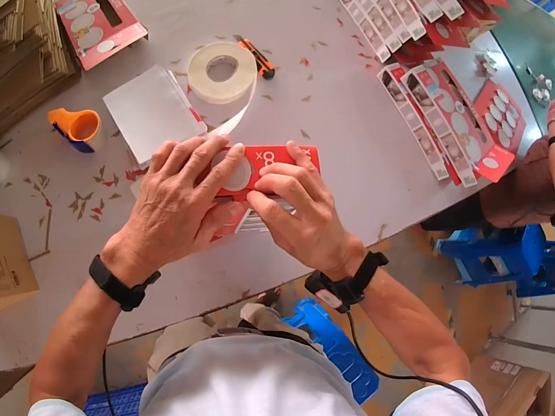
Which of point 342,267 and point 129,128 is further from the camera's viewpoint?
point 129,128

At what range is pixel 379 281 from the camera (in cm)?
33.6

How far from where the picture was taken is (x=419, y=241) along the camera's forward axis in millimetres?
1649

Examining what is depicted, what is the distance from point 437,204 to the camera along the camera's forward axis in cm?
78.1

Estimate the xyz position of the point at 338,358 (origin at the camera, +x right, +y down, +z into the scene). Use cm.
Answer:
(19.5, 47.2, 84.1)

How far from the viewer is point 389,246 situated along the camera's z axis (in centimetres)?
161.6

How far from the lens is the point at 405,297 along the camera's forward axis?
0.326 metres

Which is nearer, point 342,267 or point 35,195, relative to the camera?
point 342,267

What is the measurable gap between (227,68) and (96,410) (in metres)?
1.453

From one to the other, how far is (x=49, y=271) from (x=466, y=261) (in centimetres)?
192.9

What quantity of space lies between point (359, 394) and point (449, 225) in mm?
1283

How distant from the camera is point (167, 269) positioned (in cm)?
59.5

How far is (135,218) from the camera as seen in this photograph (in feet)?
0.976

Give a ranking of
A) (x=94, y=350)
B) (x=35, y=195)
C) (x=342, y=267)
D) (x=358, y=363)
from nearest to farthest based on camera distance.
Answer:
(x=94, y=350)
(x=342, y=267)
(x=35, y=195)
(x=358, y=363)

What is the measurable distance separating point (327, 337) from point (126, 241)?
2.731 ft

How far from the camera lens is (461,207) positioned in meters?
1.704

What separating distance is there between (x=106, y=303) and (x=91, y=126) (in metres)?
0.486

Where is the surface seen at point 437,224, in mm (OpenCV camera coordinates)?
(1003, 98, 1675)

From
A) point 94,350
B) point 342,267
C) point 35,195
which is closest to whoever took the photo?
point 94,350

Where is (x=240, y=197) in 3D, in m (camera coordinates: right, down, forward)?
(-0.041, -0.012, 0.331)

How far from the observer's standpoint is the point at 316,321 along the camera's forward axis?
1083 mm

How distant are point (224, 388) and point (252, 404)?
0.130 feet

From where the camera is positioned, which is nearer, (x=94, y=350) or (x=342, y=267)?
(x=94, y=350)
